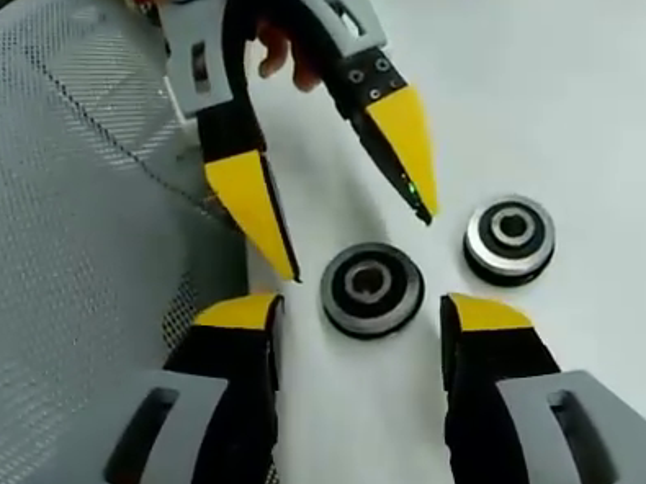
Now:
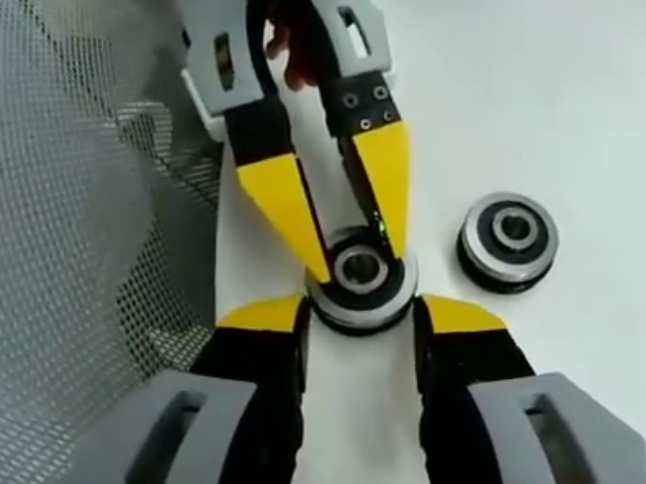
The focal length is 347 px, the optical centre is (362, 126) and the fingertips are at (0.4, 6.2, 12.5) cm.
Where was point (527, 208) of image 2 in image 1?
[523, 206]
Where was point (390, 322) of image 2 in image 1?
[404, 323]
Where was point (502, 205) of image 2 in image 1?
[500, 206]
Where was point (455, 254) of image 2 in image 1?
[462, 255]
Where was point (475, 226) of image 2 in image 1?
[476, 229]
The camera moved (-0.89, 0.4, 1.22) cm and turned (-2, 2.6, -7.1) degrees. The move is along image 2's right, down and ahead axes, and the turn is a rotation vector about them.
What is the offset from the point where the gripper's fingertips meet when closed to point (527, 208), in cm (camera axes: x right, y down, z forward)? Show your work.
In image 1: (523, 206)
Lens distortion: noticeable, but triangulation still works here
With the camera's turn undone = (523, 206) rotated by (2, -2.6, 7.1) degrees = (493, 210)
Parallax in x = 493 − 527 = -34 px
Pixels from centre = 493 − 362 = 131 px
Depth = (focal length × move right − pixels from centre × move ahead) / parallax = (347 × (-0.89) − 131 × 1.22) / (-34) = (-308.83 − 159.82) / (-34) = -468.65 / (-34) = 13.8 cm
Right of the camera ≈ 7.3 cm
Down from the camera ≈ 3.6 cm
From the fingertips = (right, down, depth) − fingertips = (7.3, 3.6, 13.8) − (0.4, 6.2, 12.5) = (6.9, -2.6, 1.3) cm
Between the fingers? no
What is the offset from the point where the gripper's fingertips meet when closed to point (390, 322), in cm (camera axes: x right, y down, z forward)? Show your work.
In image 1: (404, 323)
Lens distortion: noticeable, but triangulation still works here
With the camera's turn undone = (404, 323) rotated by (2, -2.6, 7.1) degrees = (364, 309)
Parallax in x = 364 − 390 = -26 px
Pixels from centre = 364 − 362 = 2 px
Depth = (focal length × move right − pixels from centre × move ahead) / parallax = (347 × (-0.89) − 2 × 1.22) / (-26) = (-308.83 − 2.44) / (-26) = -311.27 / (-26) = 12.0 cm
Right of the camera ≈ 1.1 cm
Down from the camera ≈ 7.7 cm
From the fingertips = (right, down, depth) − fingertips = (1.1, 7.7, 12.0) − (0.4, 6.2, 12.5) = (0.7, 1.5, -0.5) cm
Between the fingers? maybe
